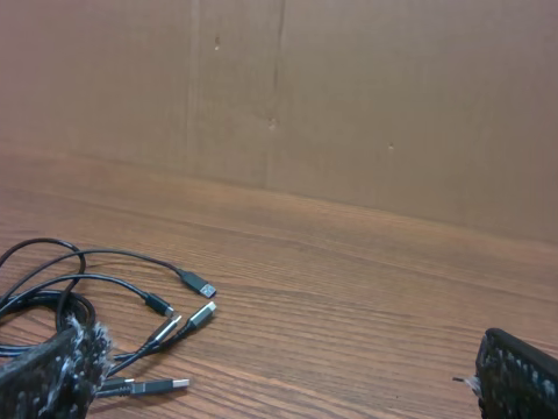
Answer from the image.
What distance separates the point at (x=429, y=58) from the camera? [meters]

The camera is 0.521 m from the point at (x=429, y=58).

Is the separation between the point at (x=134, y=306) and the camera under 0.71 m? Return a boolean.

True

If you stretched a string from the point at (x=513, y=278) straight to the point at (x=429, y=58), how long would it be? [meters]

Looks like 0.319 m.

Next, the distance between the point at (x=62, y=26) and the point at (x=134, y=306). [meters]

It's about 0.527 m.

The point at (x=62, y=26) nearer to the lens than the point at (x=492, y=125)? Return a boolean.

False

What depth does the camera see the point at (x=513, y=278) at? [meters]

I'd say 0.471 m.

